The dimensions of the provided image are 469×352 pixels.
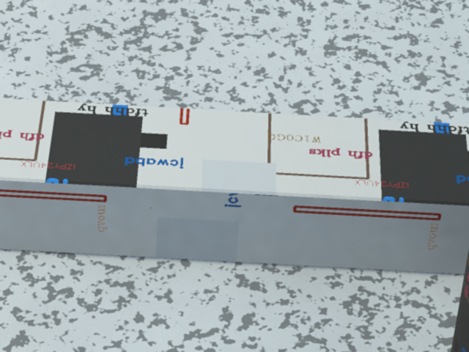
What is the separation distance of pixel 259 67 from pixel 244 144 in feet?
0.313

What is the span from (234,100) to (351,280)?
0.108 meters

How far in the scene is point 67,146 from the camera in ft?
2.374

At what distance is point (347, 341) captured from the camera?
0.706m

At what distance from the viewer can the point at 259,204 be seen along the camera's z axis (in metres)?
0.714

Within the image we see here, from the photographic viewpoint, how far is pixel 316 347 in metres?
0.703

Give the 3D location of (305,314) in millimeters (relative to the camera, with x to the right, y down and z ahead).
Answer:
(25, 49, 715)

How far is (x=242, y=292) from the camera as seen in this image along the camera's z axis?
0.722 m

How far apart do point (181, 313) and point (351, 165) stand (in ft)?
0.264

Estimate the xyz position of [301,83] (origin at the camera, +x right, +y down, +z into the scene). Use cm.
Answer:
(2.7, -3.7, 81.3)

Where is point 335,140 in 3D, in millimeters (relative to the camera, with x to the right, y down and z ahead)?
(36, -13, 734)

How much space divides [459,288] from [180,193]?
0.350 ft

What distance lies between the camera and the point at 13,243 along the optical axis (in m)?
0.729

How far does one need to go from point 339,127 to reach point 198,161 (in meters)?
0.055

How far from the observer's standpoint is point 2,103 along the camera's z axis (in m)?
0.740

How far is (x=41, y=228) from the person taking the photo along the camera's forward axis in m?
0.724

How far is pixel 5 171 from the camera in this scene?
712 millimetres

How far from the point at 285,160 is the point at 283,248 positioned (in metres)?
0.032
